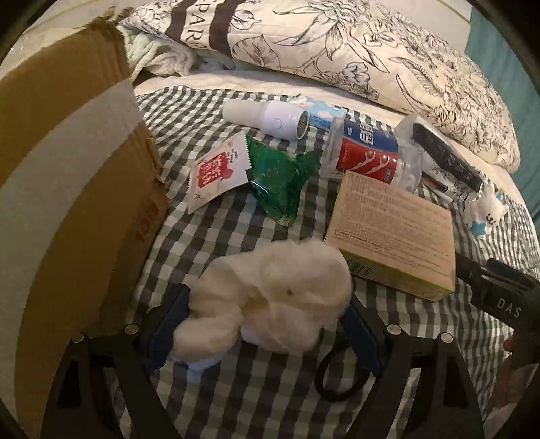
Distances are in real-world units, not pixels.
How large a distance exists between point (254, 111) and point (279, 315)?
0.205 meters

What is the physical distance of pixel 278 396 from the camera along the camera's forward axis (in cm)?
9.6

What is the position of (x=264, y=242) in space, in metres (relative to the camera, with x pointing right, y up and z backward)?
(0.002, -0.007, -0.144)

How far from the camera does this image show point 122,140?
0.259 feet

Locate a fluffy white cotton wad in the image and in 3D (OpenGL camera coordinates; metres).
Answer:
(270,297), at (0.003, -0.028, -0.087)

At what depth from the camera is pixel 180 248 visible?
0.460ft

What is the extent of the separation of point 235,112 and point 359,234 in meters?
0.191

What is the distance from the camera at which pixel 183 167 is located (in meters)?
0.188

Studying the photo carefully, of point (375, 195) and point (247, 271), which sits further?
point (375, 195)

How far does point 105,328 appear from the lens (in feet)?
0.265

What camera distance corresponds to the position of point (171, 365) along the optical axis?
10.1cm

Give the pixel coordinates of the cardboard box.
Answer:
[68, 169]

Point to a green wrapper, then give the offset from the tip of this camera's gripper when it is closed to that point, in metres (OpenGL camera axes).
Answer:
[280, 182], offset (0.014, 0.071, -0.020)

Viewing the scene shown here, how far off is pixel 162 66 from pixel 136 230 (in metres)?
0.478

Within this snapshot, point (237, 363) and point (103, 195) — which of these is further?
point (237, 363)

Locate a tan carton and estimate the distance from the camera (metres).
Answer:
(398,230), 0.121 metres

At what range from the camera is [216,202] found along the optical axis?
0.541 feet

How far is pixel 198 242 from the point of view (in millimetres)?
144

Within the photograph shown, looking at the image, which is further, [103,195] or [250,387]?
[250,387]

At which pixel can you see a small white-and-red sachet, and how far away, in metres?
[216, 172], 0.157 metres

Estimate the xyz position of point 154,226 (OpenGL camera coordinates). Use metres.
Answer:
(-0.080, 0.004, -0.140)

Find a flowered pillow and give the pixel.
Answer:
[371, 57]
